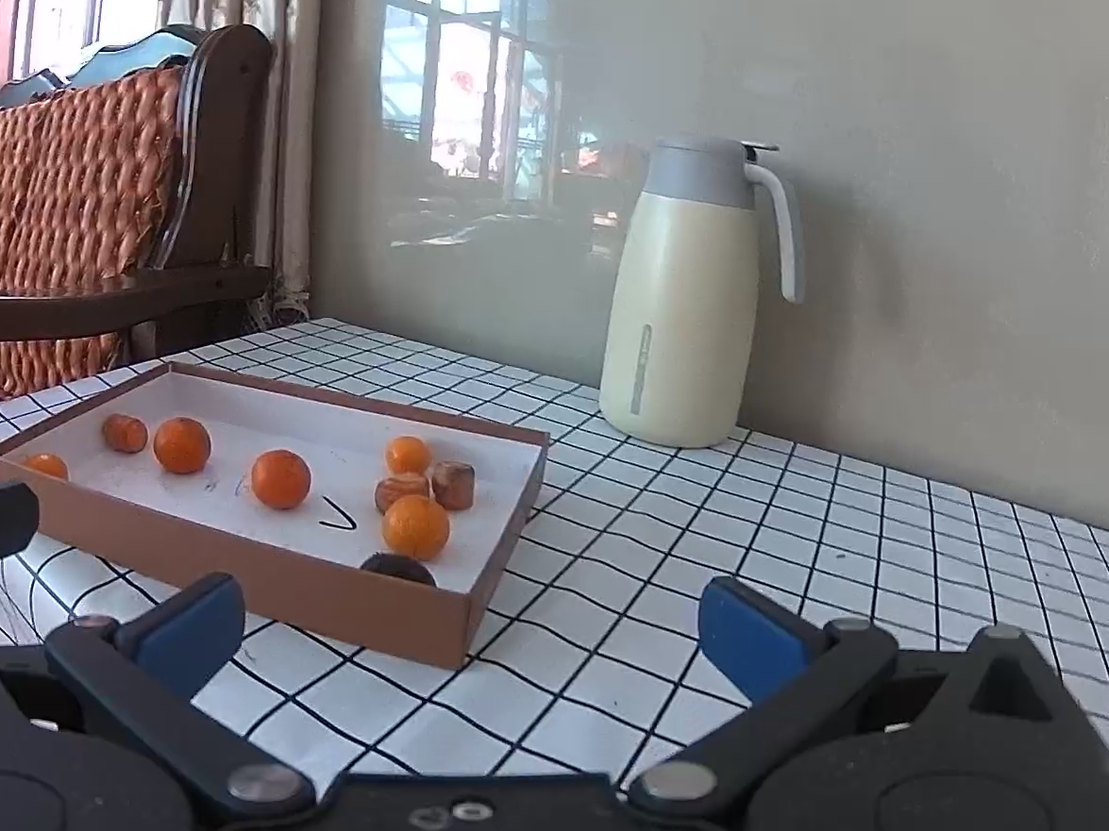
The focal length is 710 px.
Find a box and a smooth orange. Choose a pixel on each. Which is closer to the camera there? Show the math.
Box: at (121, 508), depth: about 35.4 cm
Smooth orange: at (278, 474), depth: about 44.2 cm
Comparison: 35.4 < 44.2
Answer: box
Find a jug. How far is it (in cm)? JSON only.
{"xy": [687, 274], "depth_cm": 57.1}
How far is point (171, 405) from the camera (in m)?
0.574
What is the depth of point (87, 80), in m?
1.017
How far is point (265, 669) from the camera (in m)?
0.315
